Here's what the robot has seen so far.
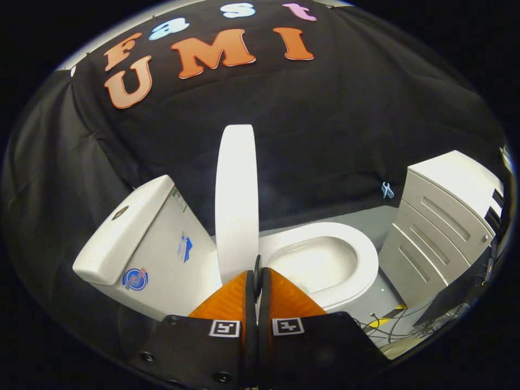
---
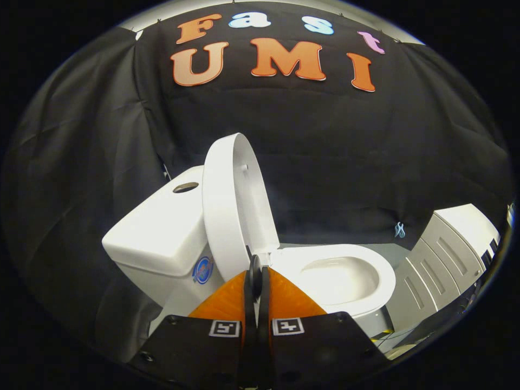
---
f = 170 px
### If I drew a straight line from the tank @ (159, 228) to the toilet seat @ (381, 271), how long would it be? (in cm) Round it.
Approximately 63 centimeters

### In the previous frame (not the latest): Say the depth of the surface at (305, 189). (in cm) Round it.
Approximately 119 centimeters

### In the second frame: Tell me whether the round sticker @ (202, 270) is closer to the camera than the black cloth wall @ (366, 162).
Yes

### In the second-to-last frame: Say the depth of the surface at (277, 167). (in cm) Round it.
Approximately 106 centimeters

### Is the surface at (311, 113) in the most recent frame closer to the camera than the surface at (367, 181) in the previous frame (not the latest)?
Yes

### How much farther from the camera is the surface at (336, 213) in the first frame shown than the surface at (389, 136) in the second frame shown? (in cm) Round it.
52 centimeters

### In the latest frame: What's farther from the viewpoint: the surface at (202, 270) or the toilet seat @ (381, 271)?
The toilet seat @ (381, 271)

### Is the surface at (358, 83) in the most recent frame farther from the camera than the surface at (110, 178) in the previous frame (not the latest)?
No

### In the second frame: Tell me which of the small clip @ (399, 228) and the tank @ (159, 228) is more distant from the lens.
The small clip

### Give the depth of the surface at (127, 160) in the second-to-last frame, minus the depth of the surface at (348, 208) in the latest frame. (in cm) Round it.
-28 centimeters

